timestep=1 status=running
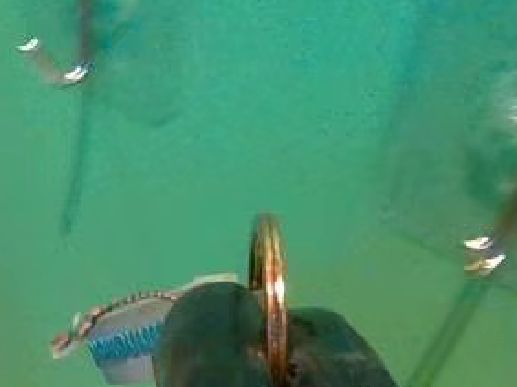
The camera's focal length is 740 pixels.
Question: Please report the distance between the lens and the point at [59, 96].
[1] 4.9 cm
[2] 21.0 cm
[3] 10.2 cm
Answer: [2] 21.0 cm

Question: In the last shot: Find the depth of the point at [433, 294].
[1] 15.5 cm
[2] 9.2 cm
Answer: [1] 15.5 cm

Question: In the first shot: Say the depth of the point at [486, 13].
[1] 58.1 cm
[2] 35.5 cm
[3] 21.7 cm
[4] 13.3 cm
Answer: [4] 13.3 cm

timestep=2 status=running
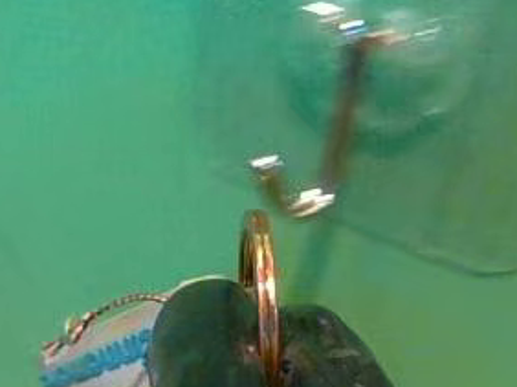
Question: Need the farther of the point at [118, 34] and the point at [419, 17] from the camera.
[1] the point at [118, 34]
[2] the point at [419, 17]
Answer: [1] the point at [118, 34]

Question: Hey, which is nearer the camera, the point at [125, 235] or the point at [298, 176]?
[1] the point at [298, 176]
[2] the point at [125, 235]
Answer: [1] the point at [298, 176]

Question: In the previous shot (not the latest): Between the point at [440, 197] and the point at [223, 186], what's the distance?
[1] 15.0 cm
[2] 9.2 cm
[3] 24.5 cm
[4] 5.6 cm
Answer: [4] 5.6 cm

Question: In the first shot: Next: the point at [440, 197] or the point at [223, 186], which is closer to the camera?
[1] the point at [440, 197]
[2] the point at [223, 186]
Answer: [1] the point at [440, 197]

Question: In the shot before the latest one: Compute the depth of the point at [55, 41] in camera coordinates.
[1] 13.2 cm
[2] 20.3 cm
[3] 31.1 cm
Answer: [2] 20.3 cm

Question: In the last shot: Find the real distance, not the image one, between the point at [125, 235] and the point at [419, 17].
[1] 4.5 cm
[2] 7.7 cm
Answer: [2] 7.7 cm

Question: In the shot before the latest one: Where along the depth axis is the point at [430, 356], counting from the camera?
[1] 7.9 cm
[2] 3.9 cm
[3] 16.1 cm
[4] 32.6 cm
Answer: [3] 16.1 cm

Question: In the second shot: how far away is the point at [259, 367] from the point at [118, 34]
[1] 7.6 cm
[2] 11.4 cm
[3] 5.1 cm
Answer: [1] 7.6 cm

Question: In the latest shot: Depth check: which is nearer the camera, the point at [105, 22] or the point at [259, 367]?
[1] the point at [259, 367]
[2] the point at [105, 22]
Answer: [1] the point at [259, 367]

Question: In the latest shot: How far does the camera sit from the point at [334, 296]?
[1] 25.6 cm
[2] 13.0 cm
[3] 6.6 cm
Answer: [2] 13.0 cm

